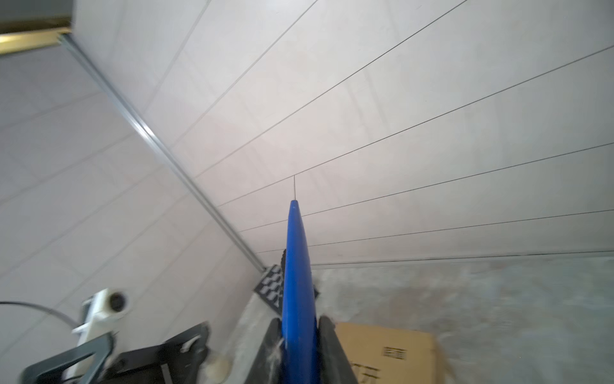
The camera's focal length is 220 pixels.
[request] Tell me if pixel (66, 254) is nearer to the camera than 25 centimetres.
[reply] No.
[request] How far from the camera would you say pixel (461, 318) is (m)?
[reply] 0.427 metres from the camera.
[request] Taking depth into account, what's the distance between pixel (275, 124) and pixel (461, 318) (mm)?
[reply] Best guess: 558 millimetres.
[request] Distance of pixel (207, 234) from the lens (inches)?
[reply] Depth: 33.2 inches.
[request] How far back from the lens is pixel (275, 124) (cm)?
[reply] Depth: 52.7 centimetres.
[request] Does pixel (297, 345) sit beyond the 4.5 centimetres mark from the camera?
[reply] Yes.
